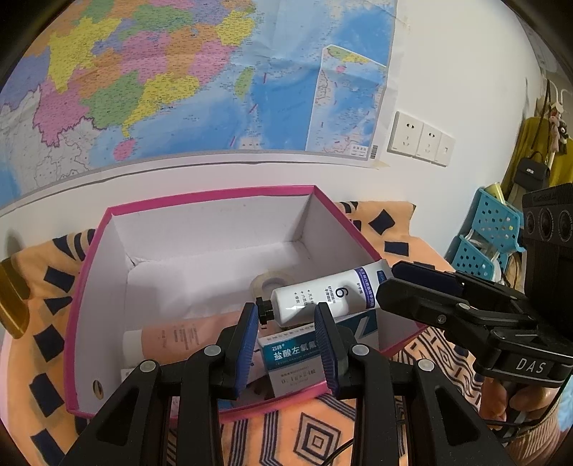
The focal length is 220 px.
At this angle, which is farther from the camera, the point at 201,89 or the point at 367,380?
the point at 201,89

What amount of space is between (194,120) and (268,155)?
0.123 m

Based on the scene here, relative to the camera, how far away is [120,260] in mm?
236

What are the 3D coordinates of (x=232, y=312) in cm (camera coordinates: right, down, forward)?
(-6.4, 6.9, 24.4)

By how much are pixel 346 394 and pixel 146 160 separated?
0.333 m

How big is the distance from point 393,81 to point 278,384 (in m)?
0.471

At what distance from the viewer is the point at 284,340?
0.171 m

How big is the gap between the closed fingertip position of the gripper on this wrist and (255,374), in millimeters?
90

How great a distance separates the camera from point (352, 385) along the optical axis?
0.064 meters

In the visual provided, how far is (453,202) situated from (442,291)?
63.7cm

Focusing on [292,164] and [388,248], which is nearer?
[292,164]

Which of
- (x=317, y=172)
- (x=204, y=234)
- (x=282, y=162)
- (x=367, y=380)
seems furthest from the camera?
(x=317, y=172)

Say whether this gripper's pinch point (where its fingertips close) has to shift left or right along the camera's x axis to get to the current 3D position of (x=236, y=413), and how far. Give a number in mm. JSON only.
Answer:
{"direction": "left", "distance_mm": 31}

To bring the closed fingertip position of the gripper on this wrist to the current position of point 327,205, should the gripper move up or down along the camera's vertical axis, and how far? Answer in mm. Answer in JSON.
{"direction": "up", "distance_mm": 96}

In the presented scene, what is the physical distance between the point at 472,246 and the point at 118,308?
3.407ft

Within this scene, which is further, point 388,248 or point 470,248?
point 470,248

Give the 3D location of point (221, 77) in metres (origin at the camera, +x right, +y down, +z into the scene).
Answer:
(-0.085, -0.225, 0.209)

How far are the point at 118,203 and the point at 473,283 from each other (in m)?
0.438

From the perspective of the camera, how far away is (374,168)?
387 mm

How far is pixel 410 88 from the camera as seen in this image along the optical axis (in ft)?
0.934

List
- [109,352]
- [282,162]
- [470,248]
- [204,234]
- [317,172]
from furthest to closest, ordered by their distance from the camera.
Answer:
[470,248] > [317,172] > [282,162] > [204,234] > [109,352]

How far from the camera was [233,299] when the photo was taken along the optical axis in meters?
0.271

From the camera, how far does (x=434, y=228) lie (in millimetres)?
609

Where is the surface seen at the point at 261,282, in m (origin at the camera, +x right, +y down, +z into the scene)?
(-0.034, 0.040, 0.290)

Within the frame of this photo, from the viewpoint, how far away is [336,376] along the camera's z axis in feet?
0.226

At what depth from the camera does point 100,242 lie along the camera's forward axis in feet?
0.590

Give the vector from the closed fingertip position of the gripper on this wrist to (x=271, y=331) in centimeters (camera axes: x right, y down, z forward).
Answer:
(-1.8, 5.5, 11.2)
